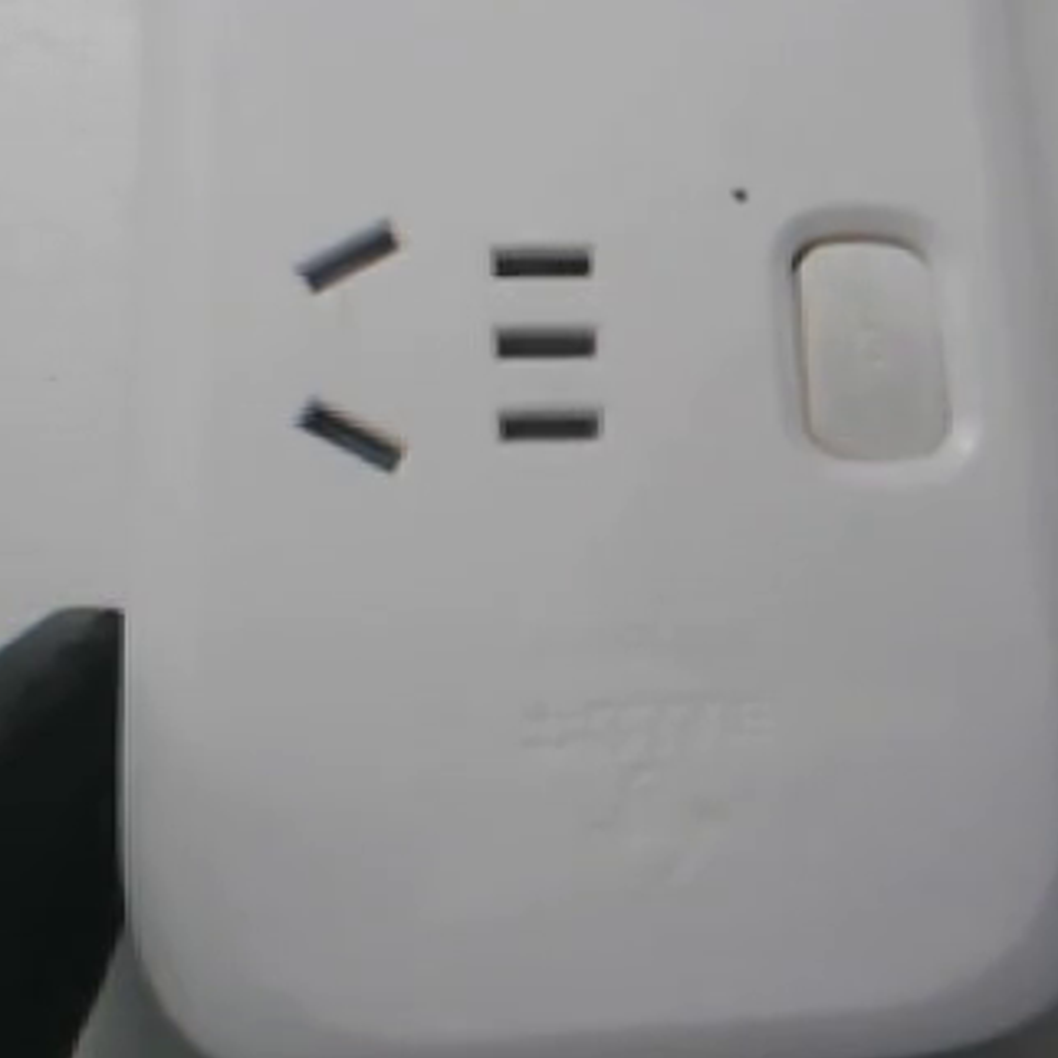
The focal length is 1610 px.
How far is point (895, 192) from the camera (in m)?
0.129
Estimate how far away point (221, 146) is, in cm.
12.3
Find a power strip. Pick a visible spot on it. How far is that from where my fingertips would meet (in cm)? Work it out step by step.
Where the fingertips would meet: at (640, 792), depth ≈ 12.0 cm
Power strip: at (619, 678), depth ≈ 11.3 cm
Ahead = object depth − fingertip depth = 11.3 − 12.0 = -0.7 cm
Right of the fingertips ≈ -0.2 cm
Down from the fingertips ≈ -1.0 cm
Total distance = √(ahead² + right² + down²) = √((-0.7)² + (-0.2)² + (-1.0)²) = 1.2 cm
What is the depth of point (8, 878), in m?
0.098
